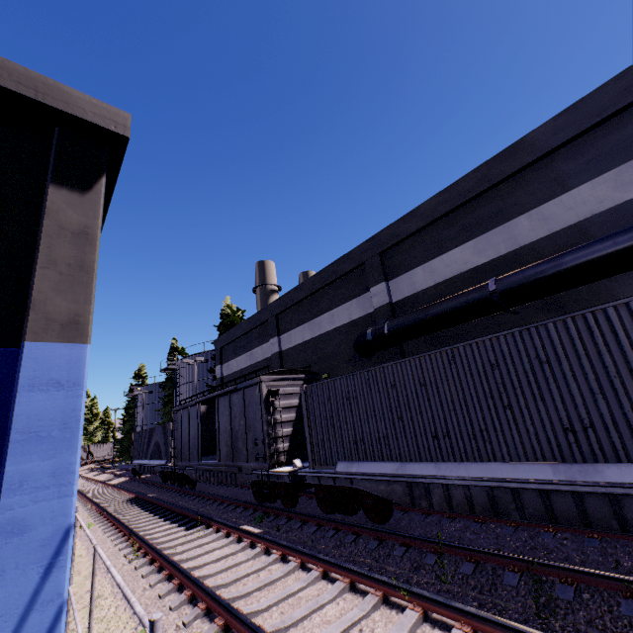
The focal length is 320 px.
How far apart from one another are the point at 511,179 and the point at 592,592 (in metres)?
11.1

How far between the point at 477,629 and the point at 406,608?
1.02m

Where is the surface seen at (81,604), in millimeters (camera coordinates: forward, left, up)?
(6859, 5091, -6248)

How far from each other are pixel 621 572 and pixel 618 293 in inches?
263

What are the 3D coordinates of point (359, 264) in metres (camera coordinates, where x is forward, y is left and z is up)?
(15.72, -2.14, 2.58)

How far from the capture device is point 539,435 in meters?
5.68

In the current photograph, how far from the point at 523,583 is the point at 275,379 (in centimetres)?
925

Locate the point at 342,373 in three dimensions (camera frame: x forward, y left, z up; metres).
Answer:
(16.16, -1.34, -2.90)

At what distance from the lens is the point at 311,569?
6766mm

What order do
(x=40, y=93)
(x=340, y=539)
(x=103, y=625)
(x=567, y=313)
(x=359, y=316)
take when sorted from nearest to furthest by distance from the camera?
(x=103, y=625)
(x=40, y=93)
(x=340, y=539)
(x=567, y=313)
(x=359, y=316)

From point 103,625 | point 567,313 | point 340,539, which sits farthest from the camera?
point 567,313

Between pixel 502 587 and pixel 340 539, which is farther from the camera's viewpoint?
pixel 340 539

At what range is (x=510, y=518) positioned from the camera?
5.79 m

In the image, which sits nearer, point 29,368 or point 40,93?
point 29,368

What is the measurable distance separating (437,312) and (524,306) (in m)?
2.65

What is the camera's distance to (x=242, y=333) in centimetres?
2442

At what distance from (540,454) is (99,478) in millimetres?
45693

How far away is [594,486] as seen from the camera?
16.0 ft

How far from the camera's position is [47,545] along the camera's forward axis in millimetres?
4965

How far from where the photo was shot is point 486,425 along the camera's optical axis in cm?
636

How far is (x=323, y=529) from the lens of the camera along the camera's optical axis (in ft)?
29.8

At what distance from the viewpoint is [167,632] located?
534 centimetres

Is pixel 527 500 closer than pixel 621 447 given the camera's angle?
No
